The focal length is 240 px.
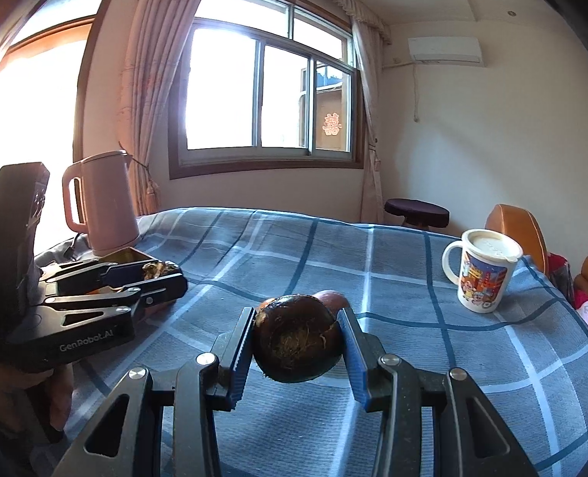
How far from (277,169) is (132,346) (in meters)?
1.53

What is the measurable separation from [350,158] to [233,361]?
7.720 feet

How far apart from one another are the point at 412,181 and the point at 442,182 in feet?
1.09

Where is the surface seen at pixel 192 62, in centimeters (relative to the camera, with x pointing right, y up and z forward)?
(-60.8, 107.6, 103.6)

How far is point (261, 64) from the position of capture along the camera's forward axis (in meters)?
1.32

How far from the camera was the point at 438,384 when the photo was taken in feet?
0.20

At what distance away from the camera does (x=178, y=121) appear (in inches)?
41.66

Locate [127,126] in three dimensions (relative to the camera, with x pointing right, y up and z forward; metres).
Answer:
(-0.780, 0.543, 0.819)

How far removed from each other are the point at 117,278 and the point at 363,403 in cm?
19.3

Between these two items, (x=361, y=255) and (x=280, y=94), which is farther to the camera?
(x=280, y=94)

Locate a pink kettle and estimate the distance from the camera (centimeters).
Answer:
(100,207), 38.9 centimeters

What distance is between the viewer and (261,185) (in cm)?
155.0

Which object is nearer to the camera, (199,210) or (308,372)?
(308,372)

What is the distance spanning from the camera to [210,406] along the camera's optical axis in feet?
0.19

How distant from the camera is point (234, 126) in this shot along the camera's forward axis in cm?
139.9

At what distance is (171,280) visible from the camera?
15.3 cm

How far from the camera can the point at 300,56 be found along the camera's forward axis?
5.028 feet

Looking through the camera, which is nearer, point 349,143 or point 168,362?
point 168,362
